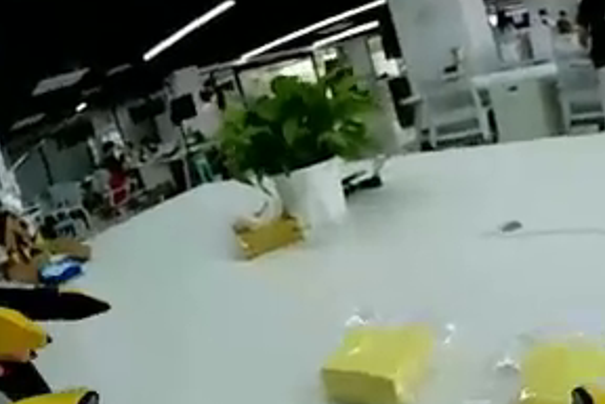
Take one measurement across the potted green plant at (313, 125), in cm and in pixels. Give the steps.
Actual size ≈ 29.3 cm
Edge pixels: (271, 184), (350, 76)
Apparent size = √((350 − 271)² + (184 − 76)²) = 134 px
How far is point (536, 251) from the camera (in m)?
0.564
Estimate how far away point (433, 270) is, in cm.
61.1
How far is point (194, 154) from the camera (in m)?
5.648
